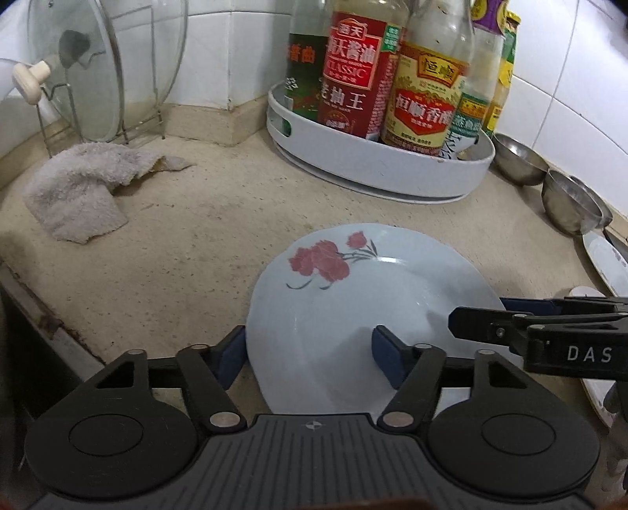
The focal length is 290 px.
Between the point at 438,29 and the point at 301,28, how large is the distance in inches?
5.31

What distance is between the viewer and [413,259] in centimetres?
21.1

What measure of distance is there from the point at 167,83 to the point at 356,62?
0.785ft

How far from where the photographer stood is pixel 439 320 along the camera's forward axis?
18.4cm

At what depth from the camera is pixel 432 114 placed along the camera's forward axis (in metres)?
0.21

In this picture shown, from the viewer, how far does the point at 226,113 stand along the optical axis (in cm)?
30.8

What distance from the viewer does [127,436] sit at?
0.05m

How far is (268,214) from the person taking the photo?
24.8cm

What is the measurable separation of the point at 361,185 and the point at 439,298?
0.14 meters

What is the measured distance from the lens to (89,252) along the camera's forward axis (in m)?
0.20

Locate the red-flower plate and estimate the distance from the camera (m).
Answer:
(354, 299), 0.187 m

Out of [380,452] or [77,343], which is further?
[77,343]

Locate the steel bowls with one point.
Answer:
(565,200)

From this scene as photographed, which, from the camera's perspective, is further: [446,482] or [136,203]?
[136,203]

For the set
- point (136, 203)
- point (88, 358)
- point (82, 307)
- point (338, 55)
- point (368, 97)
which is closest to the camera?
point (88, 358)

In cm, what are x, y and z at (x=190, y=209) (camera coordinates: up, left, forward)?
(4.9, 11.0, 24.2)

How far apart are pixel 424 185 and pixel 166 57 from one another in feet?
1.06

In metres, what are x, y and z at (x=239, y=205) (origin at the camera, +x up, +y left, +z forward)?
(0.053, 0.066, 0.252)

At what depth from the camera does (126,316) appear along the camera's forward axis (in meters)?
0.17
